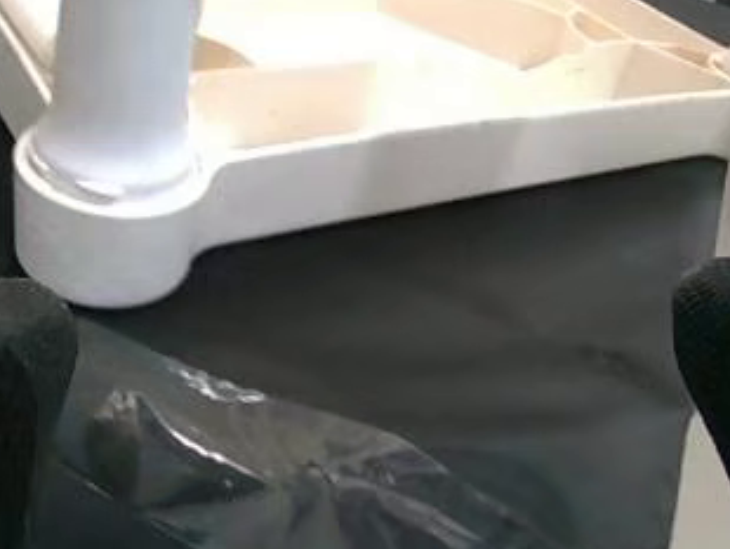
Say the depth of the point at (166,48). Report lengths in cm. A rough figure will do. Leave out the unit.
25
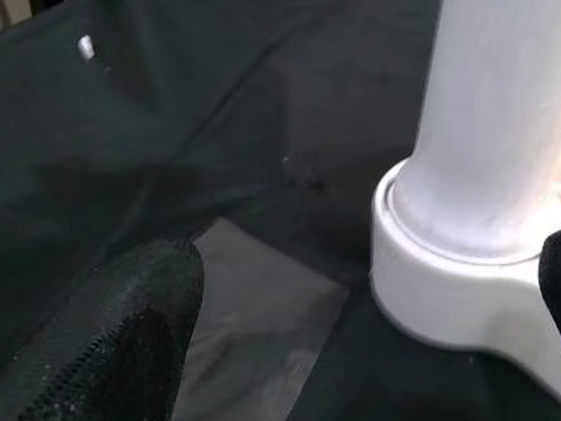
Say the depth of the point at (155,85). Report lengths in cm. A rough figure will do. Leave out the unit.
28
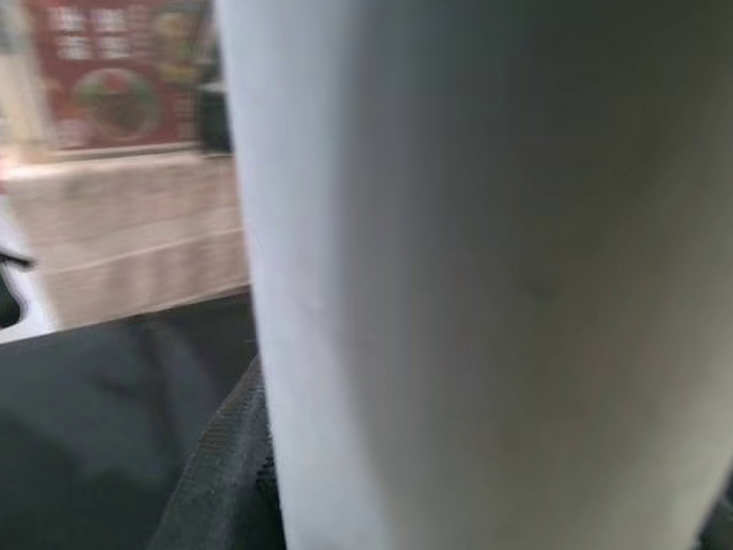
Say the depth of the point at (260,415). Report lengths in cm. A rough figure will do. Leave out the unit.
7
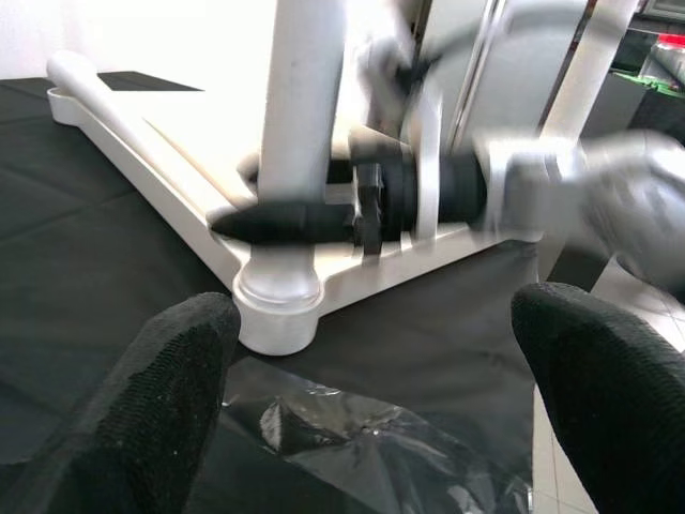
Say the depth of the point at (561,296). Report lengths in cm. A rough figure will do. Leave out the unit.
9
